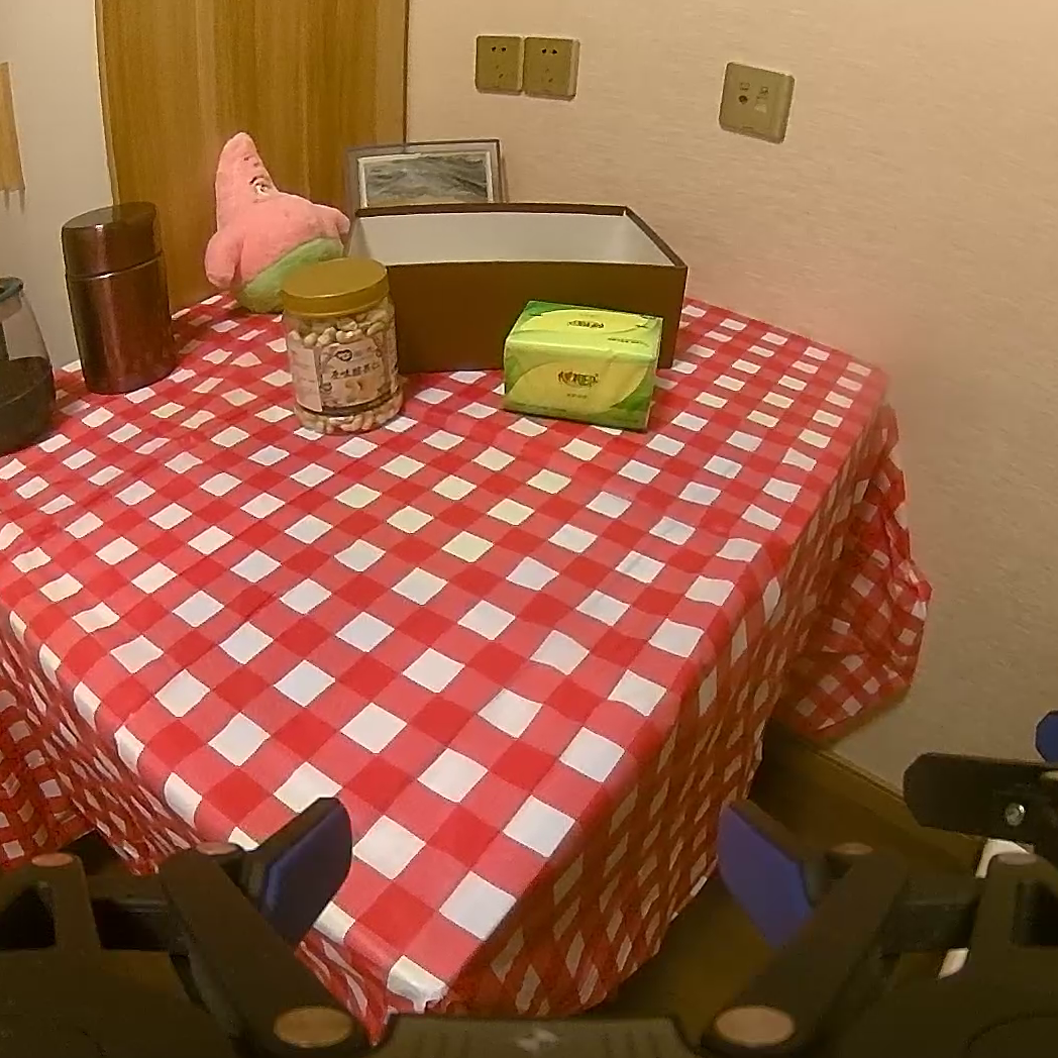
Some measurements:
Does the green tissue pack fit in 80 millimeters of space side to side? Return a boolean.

false

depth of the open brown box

655 millimeters

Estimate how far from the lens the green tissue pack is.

620 millimeters

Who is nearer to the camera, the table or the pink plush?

the table

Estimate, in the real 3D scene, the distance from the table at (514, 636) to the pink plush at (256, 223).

641 millimeters

